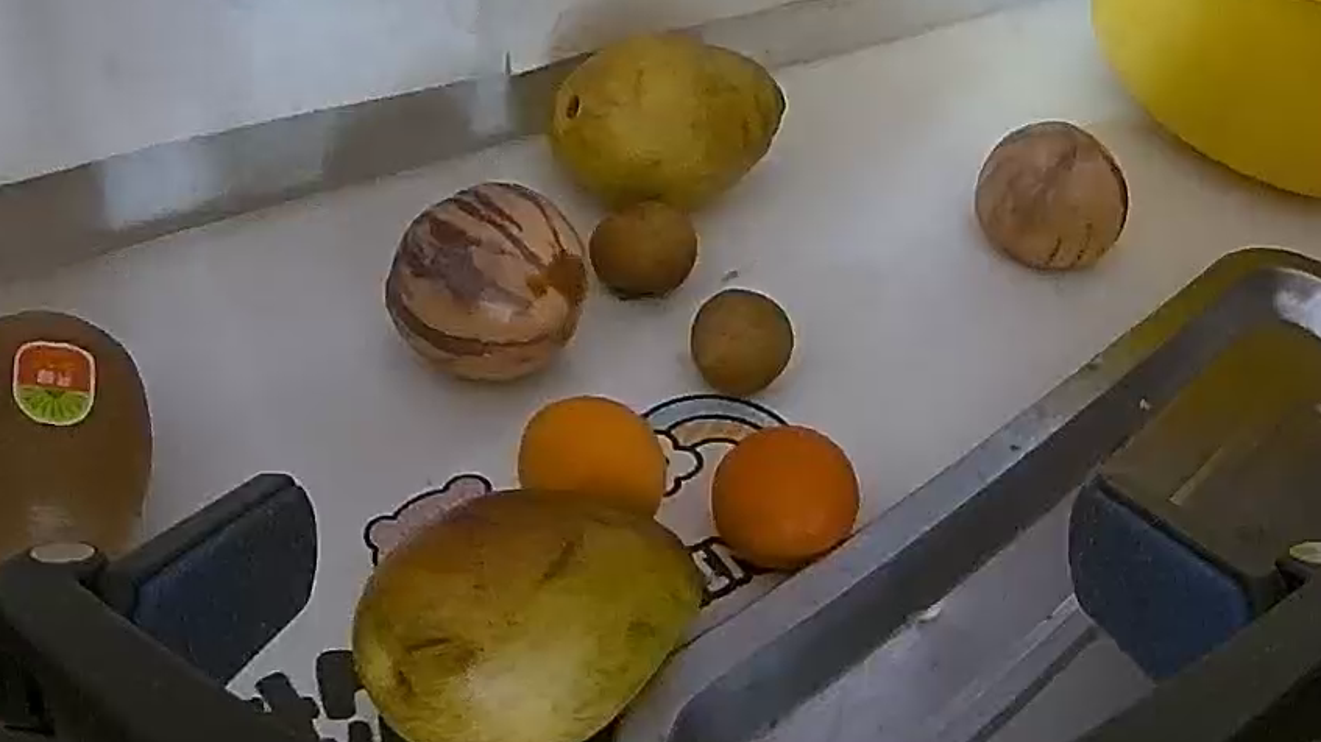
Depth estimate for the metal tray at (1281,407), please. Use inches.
12.8in.
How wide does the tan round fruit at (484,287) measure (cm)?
Probably around 4.7cm.
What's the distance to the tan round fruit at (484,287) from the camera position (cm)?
Roughly 27.1cm.
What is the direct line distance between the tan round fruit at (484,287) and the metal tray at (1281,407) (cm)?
Close to 24.1cm.
